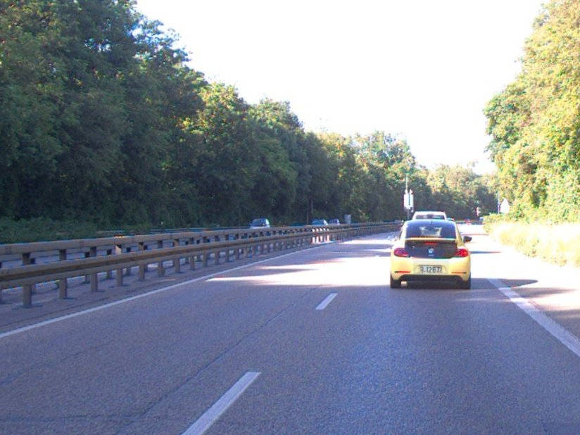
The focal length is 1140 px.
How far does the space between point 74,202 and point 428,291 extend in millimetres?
56785

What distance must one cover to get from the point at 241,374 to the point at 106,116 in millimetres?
63001

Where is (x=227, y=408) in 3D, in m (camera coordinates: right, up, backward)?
(-0.48, -1.43, -9.07)

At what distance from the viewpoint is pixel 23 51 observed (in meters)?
64.9

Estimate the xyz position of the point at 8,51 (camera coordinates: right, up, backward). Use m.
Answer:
(-16.06, 9.14, -68.09)

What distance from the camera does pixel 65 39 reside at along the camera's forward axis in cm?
7117

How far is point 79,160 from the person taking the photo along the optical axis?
71035mm

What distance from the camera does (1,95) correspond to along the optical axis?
58.0m

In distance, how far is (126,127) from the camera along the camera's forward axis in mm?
74848

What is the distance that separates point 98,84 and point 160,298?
190 feet

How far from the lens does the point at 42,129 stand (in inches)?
2490

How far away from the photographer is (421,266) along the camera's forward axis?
23384 millimetres

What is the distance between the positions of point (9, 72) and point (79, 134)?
28.4 ft

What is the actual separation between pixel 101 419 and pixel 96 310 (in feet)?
31.8

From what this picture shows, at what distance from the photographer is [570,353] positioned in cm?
1265

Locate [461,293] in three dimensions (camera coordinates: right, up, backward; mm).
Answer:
(3409, -1455, -22488)

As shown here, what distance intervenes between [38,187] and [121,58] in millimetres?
13501

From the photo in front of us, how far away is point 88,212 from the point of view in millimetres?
79827
